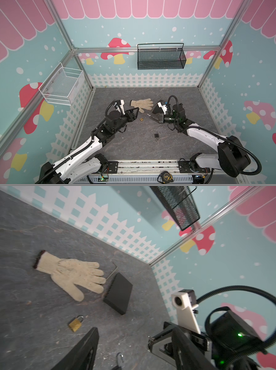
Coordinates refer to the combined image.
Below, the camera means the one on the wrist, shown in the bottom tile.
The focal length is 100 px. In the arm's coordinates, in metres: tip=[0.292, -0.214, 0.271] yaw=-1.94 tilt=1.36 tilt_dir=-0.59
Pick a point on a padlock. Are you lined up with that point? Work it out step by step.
Padlock: pixel (75, 323)
Going straight down, the gripper lands at: (48, 367)
Error right in the picture: about 0.017 m
Error up in the picture: about 0.086 m
Picture right, in the arm's axes = (cos(yaw), sin(yaw)) = (cos(-1.94), sin(-1.94)) = (-0.361, -0.933)
Picture up, in the arm's axes = (-sin(yaw), cos(yaw)) = (0.933, -0.361)
Move = error right * picture right + error up * picture up = 0.017 * (-0.361, -0.933) + 0.086 * (0.933, -0.361) = (0.074, -0.047) m
New position = tip + move = (0.292, -0.214) + (0.074, -0.047) = (0.366, -0.261) m
Length of the move = sqrt(0.074^2 + (-0.047)^2) = 0.088 m
Lined up (within 0.02 m)? 0.088 >= 0.02, so no
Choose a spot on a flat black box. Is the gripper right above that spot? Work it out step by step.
Flat black box: pixel (118, 295)
Going straight down, the gripper lands at: (48, 367)
Error right in the picture: about 0.136 m
Error up in the picture: about 0.220 m
Picture right, in the arm's axes = (cos(yaw), sin(yaw)) = (cos(-1.94), sin(-1.94)) = (-0.361, -0.933)
Picture up, in the arm's axes = (-sin(yaw), cos(yaw)) = (0.933, -0.361)
Move = error right * picture right + error up * picture up = 0.136 * (-0.361, -0.933) + 0.220 * (0.933, -0.361) = (0.156, -0.206) m
New position = tip + move = (0.292, -0.214) + (0.156, -0.206) = (0.448, -0.420) m
Length of the move = sqrt(0.156^2 + (-0.206)^2) = 0.258 m
Lined up (within 0.02 m)? 0.258 >= 0.02, so no
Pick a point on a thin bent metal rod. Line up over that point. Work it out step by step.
Thin bent metal rod: pixel (113, 272)
Going straight down, the gripper lands at: (48, 367)
Error right in the picture: about 0.099 m
Error up in the picture: about 0.341 m
Picture right, in the arm's axes = (cos(yaw), sin(yaw)) = (cos(-1.94), sin(-1.94)) = (-0.361, -0.933)
Picture up, in the arm's axes = (-sin(yaw), cos(yaw)) = (0.933, -0.361)
Move = error right * picture right + error up * picture up = 0.099 * (-0.361, -0.933) + 0.341 * (0.933, -0.361) = (0.282, -0.215) m
New position = tip + move = (0.292, -0.214) + (0.282, -0.215) = (0.574, -0.429) m
Length of the move = sqrt(0.282^2 + (-0.215)^2) = 0.355 m
Lined up to begin with (within 0.02 m)? 0.355 >= 0.02, so no
